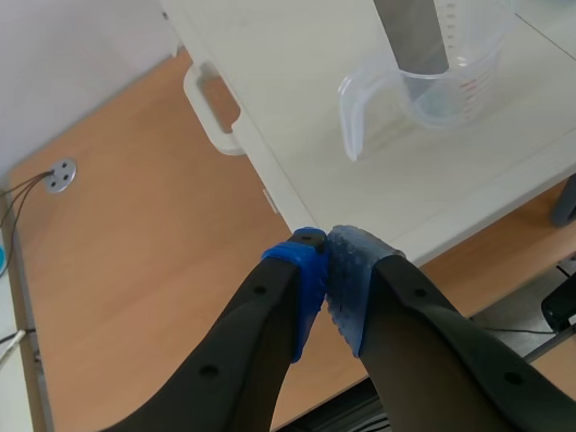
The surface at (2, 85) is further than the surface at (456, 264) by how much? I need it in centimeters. roughly 22.3 centimeters
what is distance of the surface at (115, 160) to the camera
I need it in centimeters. roughly 78.2 centimeters
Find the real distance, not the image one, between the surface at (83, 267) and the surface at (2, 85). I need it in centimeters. roughly 35.4 centimeters
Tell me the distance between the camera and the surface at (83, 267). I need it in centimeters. roughly 71.0 centimeters
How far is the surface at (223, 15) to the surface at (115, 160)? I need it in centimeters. roughly 38.7 centimeters
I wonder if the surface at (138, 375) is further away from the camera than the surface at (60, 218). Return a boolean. false
